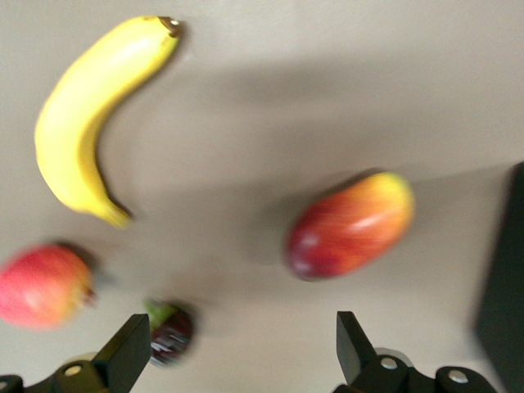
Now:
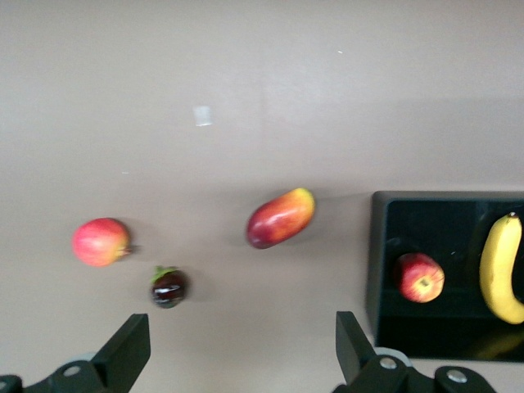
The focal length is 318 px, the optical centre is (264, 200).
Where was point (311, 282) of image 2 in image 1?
[387, 303]
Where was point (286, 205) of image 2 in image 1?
[360, 212]
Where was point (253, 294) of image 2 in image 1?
[297, 323]
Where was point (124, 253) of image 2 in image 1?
[86, 296]
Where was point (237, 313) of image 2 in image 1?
[274, 346]
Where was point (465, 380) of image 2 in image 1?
on the gripper
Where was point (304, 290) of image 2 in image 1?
[375, 314]
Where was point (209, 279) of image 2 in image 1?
[228, 310]
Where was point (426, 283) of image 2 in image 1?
out of view
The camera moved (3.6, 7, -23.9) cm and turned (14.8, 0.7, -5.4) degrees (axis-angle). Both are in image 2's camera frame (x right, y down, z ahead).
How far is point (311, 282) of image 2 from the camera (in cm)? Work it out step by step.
In image 1: (387, 303)
Lens distortion: small
Corrected for the turn = (387, 303) rotated by (-14.8, -0.7, 5.4) degrees = (383, 417)
Shift in y = 417 - 282 = 135 px
Pixels from centre = 417 - 200 = 217 px
Depth = (focal length · move down - pixels from centre · move ahead) / shift = (318 · 7 - 217 · (-23.9)) / 135 = (2226 - (-5186.3)) / 135 = 7412.3 / 135 = 54.9 cm
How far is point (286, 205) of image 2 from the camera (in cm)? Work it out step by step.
In image 1: (360, 212)
Lens distortion: small
Corrected for the turn = (360, 212) rotated by (-14.8, -0.7, 5.4) degrees = (355, 306)
Shift in y = 306 - 205 = 101 px
Pixels from centre = 306 - 200 = 106 px
Depth = (focal length · move down - pixels from centre · move ahead) / shift = (318 · 7 - 106 · (-23.9)) / 101 = (2226 - (-2533.4)) / 101 = 4759.4 / 101 = 47.1 cm
